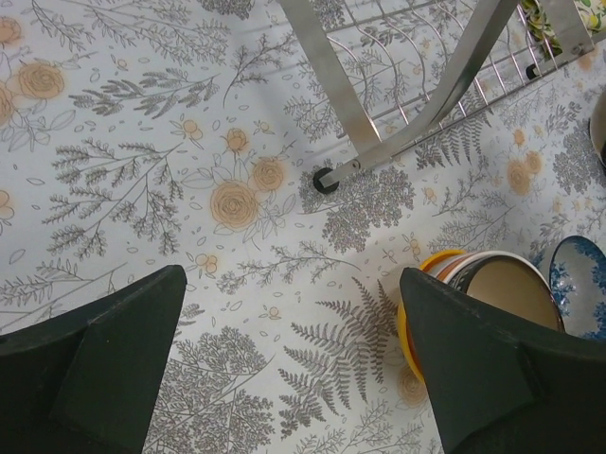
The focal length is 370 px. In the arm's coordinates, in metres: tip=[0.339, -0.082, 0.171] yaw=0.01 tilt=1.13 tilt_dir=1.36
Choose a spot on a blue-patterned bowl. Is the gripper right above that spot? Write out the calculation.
Blue-patterned bowl: at (573, 269)
Going straight down, the gripper lands at: (210, 289)
Error right in the picture ≈ 0.418 m
Error up in the picture ≈ 0.033 m
Picture right, in the arm's axes = (cos(yaw), sin(yaw)) = (cos(0.01), sin(0.01)) = (1.000, 0.010)
Picture up, in the arm's axes = (-sin(yaw), cos(yaw)) = (-0.010, 1.000)
Move = error right × picture right + error up × picture up = 0.418 × (1.000, 0.010) + 0.033 × (-0.010, 1.000) = (0.418, 0.037) m
New position = tip + move = (0.339, -0.082) + (0.418, 0.037) = (0.757, -0.045) m
Distance to move = √(0.418² + 0.037²) = 0.420 m
Lined up (within 0.02 m)? 0.420 ≥ 0.02, so no
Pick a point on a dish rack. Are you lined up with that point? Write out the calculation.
Dish rack: at (390, 52)
Going straight down, the gripper lands at: (210, 289)
Error right in the picture ≈ 0.178 m
Error up in the picture ≈ 0.258 m
Picture right, in the arm's axes = (cos(yaw), sin(yaw)) = (cos(0.01), sin(0.01)) = (1.000, 0.010)
Picture up, in the arm's axes = (-sin(yaw), cos(yaw)) = (-0.010, 1.000)
Move = error right × picture right + error up × picture up = 0.178 × (1.000, 0.010) + 0.258 × (-0.010, 1.000) = (0.175, 0.260) m
New position = tip + move = (0.339, -0.082) + (0.175, 0.260) = (0.514, 0.178) m
Distance to move = √(0.175² + 0.260²) = 0.313 m
Lined up (within 0.02 m)? 0.313 ≥ 0.02, so no
